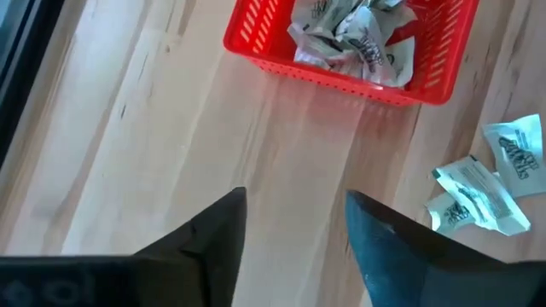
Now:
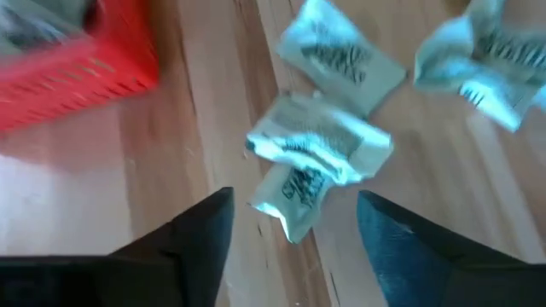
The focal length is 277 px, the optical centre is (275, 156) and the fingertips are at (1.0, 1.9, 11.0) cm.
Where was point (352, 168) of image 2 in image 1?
[497, 225]
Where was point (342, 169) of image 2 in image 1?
[488, 221]
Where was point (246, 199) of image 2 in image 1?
[423, 203]
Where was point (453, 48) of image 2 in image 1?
out of view
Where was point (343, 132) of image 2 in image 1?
[502, 204]
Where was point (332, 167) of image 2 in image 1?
[482, 216]
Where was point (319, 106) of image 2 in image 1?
[494, 181]
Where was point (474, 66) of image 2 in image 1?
out of view
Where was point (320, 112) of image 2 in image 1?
[494, 186]
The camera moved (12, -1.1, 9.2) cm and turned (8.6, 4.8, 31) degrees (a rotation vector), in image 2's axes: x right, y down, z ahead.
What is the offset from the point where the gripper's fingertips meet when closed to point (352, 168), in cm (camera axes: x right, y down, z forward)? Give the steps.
In image 1: (497, 225)
Lens distortion: small
With the camera's turn undone = (497, 225) rotated by (-8.6, -4.8, -31) degrees = (479, 148)
Shift in x = 479 - 352 = 127 px
Pixels from centre = 479 - 275 = 204 px
Depth = (focal length * move right - pixels from centre * move ahead) / shift = (277 * 12 - 204 * 9.2) / 127 = (3324 - 1876.8) / 127 = 1447.2 / 127 = 11.4 cm
Right of the camera = (x - centre x) * depth / focal length = (352 - 275) * 11.4 / 277 = 3.2 cm
Down from the camera = (y - centre y) * depth / focal length = (168 - 156) * 11.4 / 277 = 0.5 cm
From the fingertips = (right, down, depth) - fingertips = (3.2, 0.5, 11.4) - (1.0, 1.9, 11.0) = (2.2, -1.4, 0.4) cm
Between the fingers? maybe
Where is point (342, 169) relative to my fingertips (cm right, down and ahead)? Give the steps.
In image 1: (488, 221)
Lens distortion: small
With the camera's turn undone = (488, 221) rotated by (-8.6, -4.8, -31) degrees = (470, 149)
Shift in x = 470 - 342 = 128 px
Pixels from centre = 470 - 275 = 195 px
Depth = (focal length * move right - pixels from centre * move ahead) / shift = (277 * 12 - 195 * 9.2) / 128 = (3324 - 1794) / 128 = 1530 / 128 = 12.0 cm
Right of the camera = (x - centre x) * depth / focal length = (342 - 275) * 12.0 / 277 = 2.9 cm
Down from the camera = (y - centre y) * depth / focal length = (169 - 156) * 12.0 / 277 = 0.6 cm
From the fingertips = (right, down, depth) - fingertips = (2.9, 0.6, 12.0) - (1.0, 1.9, 11.0) = (1.9, -1.3, 1.0) cm
Between the fingers? maybe
